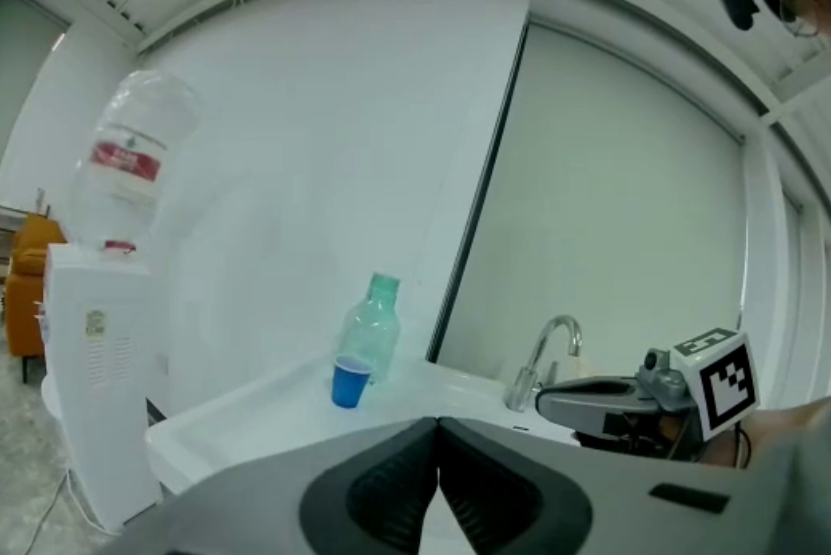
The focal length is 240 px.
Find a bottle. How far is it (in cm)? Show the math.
Position in the image: (368, 331)
Endpoints: (345, 319), (399, 335)
Apparent size = √((399 − 345)² + (335 − 319)²) = 56 px
Real size ≈ 12.0 cm
Distance from the camera = focal length × real size / apparent size = 240 × 12.0 / 56 = 51.4 cm
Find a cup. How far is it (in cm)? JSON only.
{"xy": [350, 375], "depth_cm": 38.0}
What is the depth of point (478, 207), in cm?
77.9
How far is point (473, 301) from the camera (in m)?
0.79
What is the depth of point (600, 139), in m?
0.78
